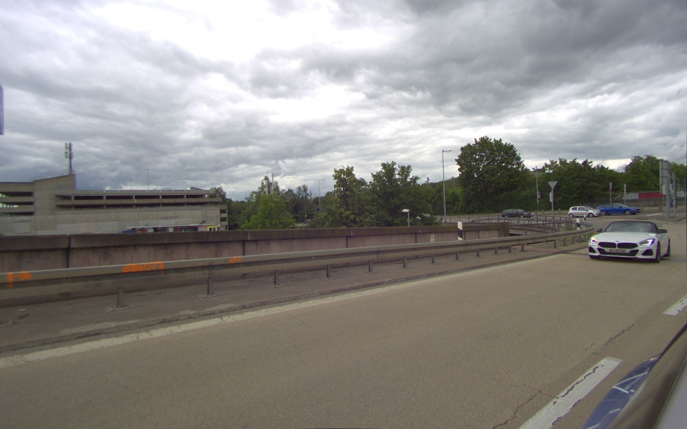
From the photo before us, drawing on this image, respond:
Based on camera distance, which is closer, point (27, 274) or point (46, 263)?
point (27, 274)

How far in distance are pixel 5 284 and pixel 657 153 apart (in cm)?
10357

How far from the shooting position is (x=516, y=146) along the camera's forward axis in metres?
74.4

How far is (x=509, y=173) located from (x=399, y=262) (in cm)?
7037

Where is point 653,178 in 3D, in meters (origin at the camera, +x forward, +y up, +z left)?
(71.02, 6.05, -62.82)

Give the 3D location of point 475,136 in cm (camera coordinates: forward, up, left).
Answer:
(7788, 1554, -3002)

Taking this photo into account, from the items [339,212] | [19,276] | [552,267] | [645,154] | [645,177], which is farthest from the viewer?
[645,154]

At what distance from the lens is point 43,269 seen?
4.38 metres

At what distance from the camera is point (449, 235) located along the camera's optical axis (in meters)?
12.7

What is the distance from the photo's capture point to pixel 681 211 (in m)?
40.8

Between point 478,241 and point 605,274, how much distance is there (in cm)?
344

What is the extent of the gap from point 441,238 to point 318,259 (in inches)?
253

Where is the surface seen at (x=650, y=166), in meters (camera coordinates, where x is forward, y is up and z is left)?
(71.99, 8.58, -63.12)

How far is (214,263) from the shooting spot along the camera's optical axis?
5856 millimetres

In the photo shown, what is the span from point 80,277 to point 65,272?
228 millimetres

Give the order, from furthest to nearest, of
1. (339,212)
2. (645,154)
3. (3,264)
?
1. (645,154)
2. (339,212)
3. (3,264)

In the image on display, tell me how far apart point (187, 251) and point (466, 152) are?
256 feet

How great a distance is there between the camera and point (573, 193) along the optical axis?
6437 cm

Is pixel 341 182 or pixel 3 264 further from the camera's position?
pixel 341 182

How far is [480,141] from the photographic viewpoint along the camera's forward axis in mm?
78118

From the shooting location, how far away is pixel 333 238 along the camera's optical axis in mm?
9191

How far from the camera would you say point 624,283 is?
7.53 metres

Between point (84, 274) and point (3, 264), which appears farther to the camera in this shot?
point (3, 264)
